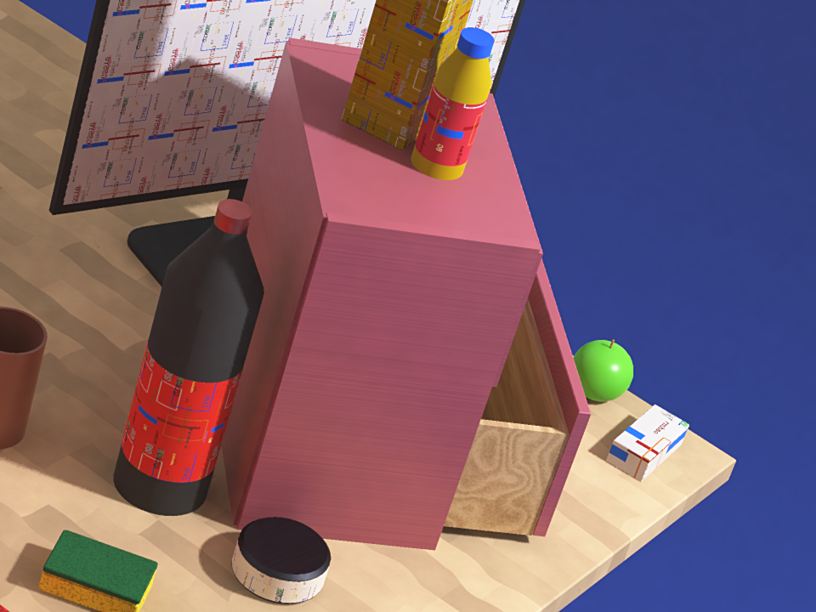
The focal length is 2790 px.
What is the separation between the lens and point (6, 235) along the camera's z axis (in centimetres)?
282.7

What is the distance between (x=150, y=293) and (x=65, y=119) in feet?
1.033

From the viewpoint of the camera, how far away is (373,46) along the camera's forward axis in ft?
8.030

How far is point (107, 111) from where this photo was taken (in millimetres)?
2632

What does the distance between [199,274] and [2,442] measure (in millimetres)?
281

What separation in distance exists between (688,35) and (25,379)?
3058mm

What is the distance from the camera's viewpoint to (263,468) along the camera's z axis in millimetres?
2505

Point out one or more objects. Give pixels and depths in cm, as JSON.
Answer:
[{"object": "bottle", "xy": [191, 369], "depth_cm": 244.0}, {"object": "box", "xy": [647, 443], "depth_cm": 277.4}]

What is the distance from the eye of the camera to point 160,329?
2441 millimetres

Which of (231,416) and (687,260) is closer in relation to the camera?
(231,416)

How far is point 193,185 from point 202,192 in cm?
1.8

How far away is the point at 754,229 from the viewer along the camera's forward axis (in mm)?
4841

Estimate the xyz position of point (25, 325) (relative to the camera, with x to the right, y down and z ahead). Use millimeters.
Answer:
(-349, 18, 2545)

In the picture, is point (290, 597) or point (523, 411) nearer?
point (290, 597)

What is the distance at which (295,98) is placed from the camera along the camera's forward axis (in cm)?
251.8

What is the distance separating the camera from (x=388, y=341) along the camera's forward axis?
244.0 centimetres

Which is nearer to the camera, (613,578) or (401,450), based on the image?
(401,450)

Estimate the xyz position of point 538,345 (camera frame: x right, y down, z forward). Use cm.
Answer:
(12.5, 3.8, 266.8)
